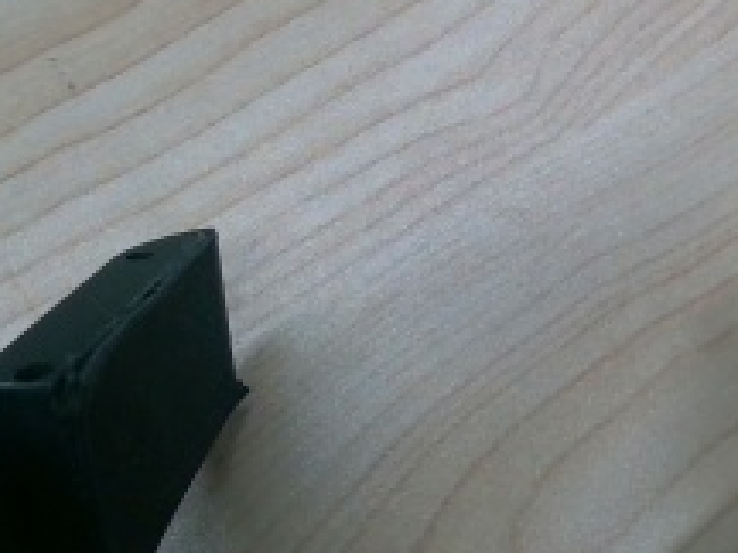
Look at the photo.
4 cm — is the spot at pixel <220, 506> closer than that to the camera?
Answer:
no
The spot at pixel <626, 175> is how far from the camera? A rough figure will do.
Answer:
approximately 11 cm
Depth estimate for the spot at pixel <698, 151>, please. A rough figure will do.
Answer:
approximately 11 cm
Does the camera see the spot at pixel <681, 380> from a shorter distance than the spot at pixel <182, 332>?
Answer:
no
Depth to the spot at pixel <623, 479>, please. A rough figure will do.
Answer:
approximately 9 cm
